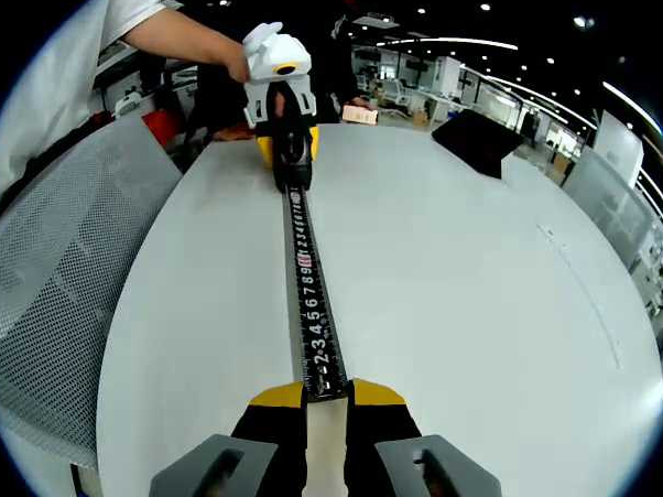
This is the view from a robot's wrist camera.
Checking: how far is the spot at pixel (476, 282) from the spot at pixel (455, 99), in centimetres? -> 566.9 cm
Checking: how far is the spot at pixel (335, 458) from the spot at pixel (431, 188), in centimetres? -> 33.7 cm
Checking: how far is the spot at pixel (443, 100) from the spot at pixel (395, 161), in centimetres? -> 450.2 cm
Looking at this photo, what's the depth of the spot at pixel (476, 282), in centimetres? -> 18.4 cm
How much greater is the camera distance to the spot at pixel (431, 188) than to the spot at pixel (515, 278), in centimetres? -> 12.6 cm
